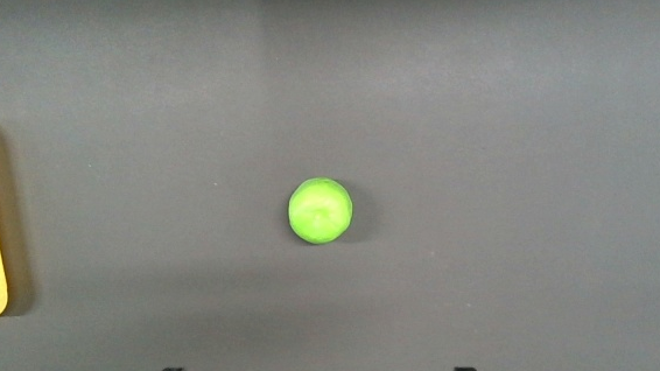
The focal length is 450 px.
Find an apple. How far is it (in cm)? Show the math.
Pixel: (321, 209)
Edges: (320, 177), (320, 244)
Span in pixels = 244 − 177 = 67 px
Real span ≈ 7.7 cm
Depth = focal length × real span / span in pixels = 450 × 7.7 / 67 = 51.7 cm
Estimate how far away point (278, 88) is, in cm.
55.4
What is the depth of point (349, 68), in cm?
54.7
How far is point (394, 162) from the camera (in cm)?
56.7
